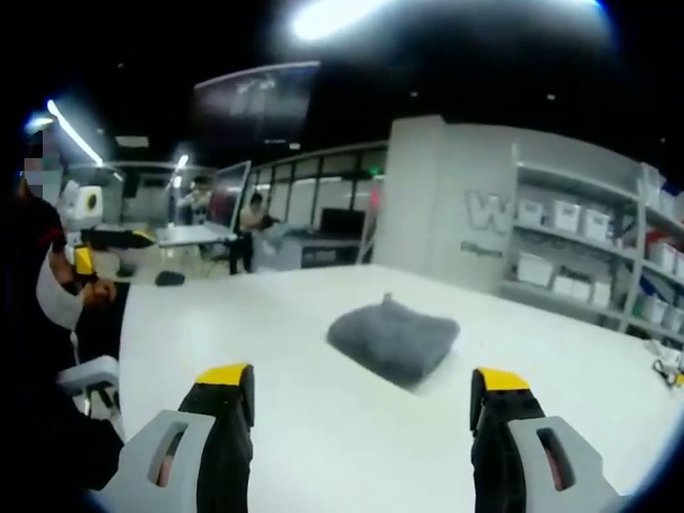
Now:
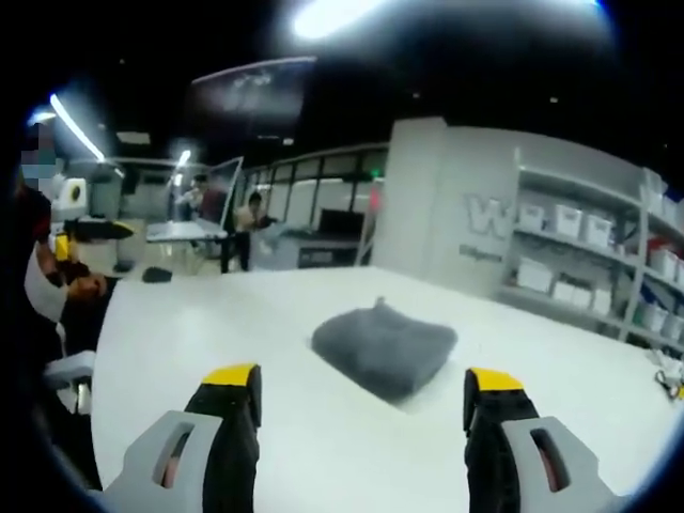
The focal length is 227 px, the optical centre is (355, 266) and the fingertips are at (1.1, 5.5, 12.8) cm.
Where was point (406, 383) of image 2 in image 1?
[415, 370]
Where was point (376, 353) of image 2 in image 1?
[388, 344]
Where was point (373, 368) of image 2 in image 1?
[387, 358]
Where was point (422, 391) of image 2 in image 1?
[430, 378]
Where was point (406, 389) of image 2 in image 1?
[416, 375]
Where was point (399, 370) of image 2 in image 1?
[408, 359]
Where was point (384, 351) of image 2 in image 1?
[395, 342]
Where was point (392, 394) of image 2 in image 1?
[404, 380]
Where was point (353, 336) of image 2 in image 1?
[366, 329]
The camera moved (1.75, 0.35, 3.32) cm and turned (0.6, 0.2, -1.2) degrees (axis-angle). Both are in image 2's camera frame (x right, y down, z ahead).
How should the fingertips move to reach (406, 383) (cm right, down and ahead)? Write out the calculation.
In image 1: (415, 370)
Lens distortion: too large to triangulate
Depth ≈ 24.9 cm
Right of the camera ≈ 6.2 cm
Down from the camera ≈ 14.4 cm
From the fingertips = (right, down, depth) − fingertips = (6.2, 14.4, 24.9) − (1.1, 5.5, 12.8) = (5.1, 8.9, 12.1) cm
Would closing now pinch that exact spot? no
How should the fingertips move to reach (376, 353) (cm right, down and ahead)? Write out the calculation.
In image 1: (388, 344)
Lens distortion: small
Without the rotation = (388, 344) rotated by (-0.6, -0.2, 1.2) degrees = (386, 347)
Parallax in x = 386 − 376 = 10 px
Pixels from centre = 386 − 355 = 31 px
Depth = (focal length × move right − pixels from centre × move ahead) / parallax = (227 × 1.75 − 31 × 3.32) / 10 = (397.25 − 102.92) / 10 = 294.33 / 10 = 29.4 cm
Right of the camera ≈ 2.9 cm
Down from the camera ≈ 11.9 cm
From the fingertips = (right, down, depth) − fingertips = (2.9, 11.9, 29.4) − (1.1, 5.5, 12.8) = (1.8, 6.4, 16.6) cm
Would closing now pinch that exact spot? no
